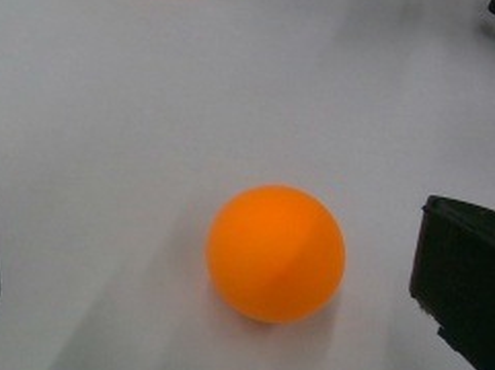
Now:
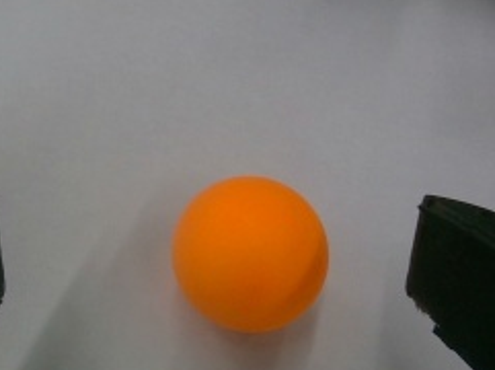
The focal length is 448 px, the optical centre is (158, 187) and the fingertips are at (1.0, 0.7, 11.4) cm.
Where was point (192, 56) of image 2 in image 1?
[215, 87]
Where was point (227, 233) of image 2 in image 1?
[255, 233]
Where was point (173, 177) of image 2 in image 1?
[201, 193]
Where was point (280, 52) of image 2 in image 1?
[296, 86]
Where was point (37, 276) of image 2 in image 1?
[75, 280]
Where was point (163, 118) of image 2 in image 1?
[190, 140]
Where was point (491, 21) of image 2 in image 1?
[491, 67]
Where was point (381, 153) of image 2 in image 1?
[391, 174]
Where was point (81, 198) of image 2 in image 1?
[115, 209]
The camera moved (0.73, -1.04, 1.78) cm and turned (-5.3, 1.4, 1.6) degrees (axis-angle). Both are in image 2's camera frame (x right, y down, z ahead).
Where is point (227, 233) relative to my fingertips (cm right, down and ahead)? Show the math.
Match in image 1: (255, 233)
Lens distortion: small
Corrected for the turn = (255, 233) rotated by (5.3, -1.4, -1.6) degrees = (244, 189)
Disparity in y = 189 − 233 = -44 px
Pixels from centre = 189 − 187 = 2 px
Depth = (focal length × move down − pixels from centre × move ahead) ÷ disparity = (448 × (-1.04) − 2 × 1.78) ÷ (-44) = (-465.92 − 3.56) ÷ (-44) = -469.48 ÷ (-44) = 10.7 cm
Right of the camera = (x − centre x) × depth ÷ focal length = (227 − 158) × 10.7 ÷ 448 = 1.6 cm
Down from the camera = (y − centre y) × depth ÷ focal length = (233 − 187) × 10.7 ÷ 448 = 1.1 cm
From the fingertips = (right, down, depth) − fingertips = (1.6, 1.1, 10.7) − (1.0, 0.7, 11.4) = (0.6, 0.4, -0.7) cm
Between the fingers? yes
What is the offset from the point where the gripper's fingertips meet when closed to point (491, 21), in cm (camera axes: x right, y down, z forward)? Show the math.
Match in image 1: (491, 67)
Lens distortion: small
Corrected for the turn = (491, 67) rotated by (5.3, -1.4, -1.6) degrees = (480, 15)
Disparity in x = 480 − 491 = -11 px
Pixels from centre = 480 − 158 = 322 px
Depth = (focal length × move right − pixels from centre × move ahead) ÷ disparity = (448 × 0.73 − 322 × 1.78) ÷ (-11) = (327.04 − 573.16) ÷ (-11) = -246.12 ÷ (-11) = 22.4 cm
Right of the camera ≈ 16.9 cm
Down from the camera ≈ -8.4 cm
From the fingertips = (right, down, depth) − fingertips = (16.9, -8.4, 22.4) − (1.0, 0.7, 11.4) = (15.9, -9.1, 11.0) cm
Between the fingers? no
